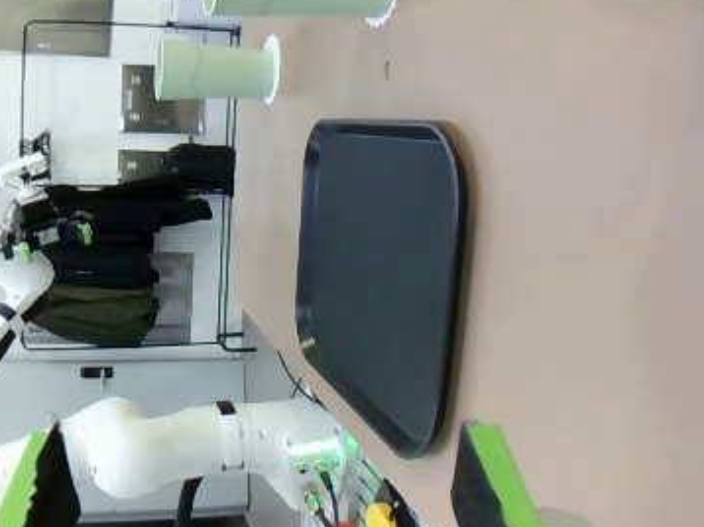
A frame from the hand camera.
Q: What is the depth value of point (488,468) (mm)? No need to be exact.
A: 120 mm.
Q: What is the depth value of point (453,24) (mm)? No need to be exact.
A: 506 mm.
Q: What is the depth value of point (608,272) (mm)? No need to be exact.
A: 365 mm.
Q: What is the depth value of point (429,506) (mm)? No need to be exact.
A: 543 mm.
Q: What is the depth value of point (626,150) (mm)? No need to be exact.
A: 350 mm.
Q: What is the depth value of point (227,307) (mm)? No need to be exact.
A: 4624 mm.
